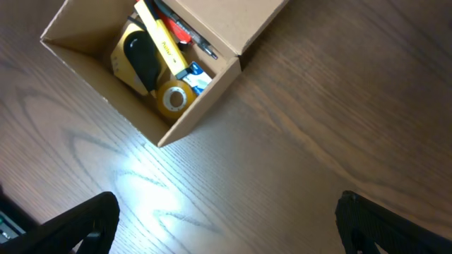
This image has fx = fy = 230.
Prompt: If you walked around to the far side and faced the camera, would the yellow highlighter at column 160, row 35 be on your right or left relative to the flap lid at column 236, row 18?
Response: right

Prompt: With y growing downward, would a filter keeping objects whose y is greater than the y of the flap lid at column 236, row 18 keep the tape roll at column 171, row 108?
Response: yes

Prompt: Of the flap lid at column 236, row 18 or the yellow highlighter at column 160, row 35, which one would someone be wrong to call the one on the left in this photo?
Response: the flap lid

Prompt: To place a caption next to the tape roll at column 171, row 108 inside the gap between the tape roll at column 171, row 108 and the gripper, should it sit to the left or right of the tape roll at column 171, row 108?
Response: right

